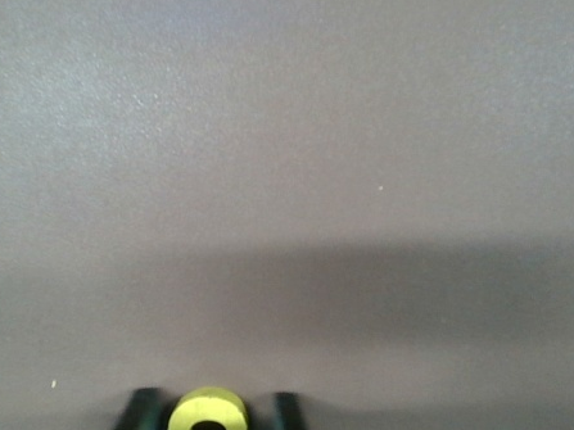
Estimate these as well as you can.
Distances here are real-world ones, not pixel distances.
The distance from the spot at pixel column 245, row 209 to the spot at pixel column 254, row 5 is 6 cm.
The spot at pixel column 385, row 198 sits 15 cm from the camera.
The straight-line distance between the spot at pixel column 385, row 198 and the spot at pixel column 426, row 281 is 3 cm.
